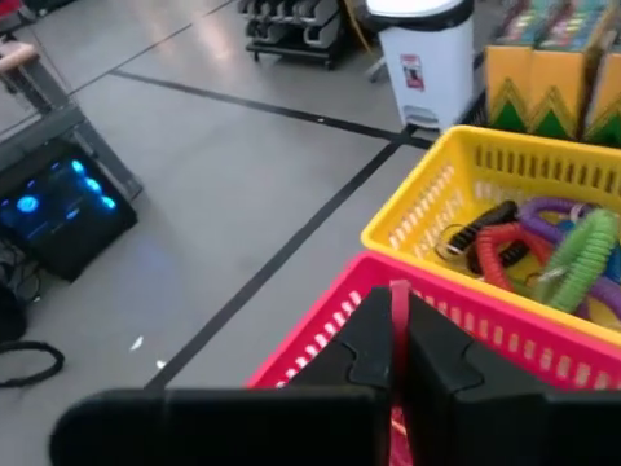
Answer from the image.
I need to know: is the surface at (264, 62) over 6.2 m from the camera?
A) No
B) Yes
A) No
I need to know: is the surface at (321, 408) over 0.07 m from the camera?
A) Yes
B) No
B) No
I need to know: is the surface at (271, 162) over 5 m from the camera?
A) No
B) Yes
A) No
I need to know: is the surface at (52, 240) over 0.9 m from the camera?
A) No
B) Yes
B) Yes
I need to know: is the surface at (127, 77) over 6 m from the camera?
A) Yes
B) No
B) No
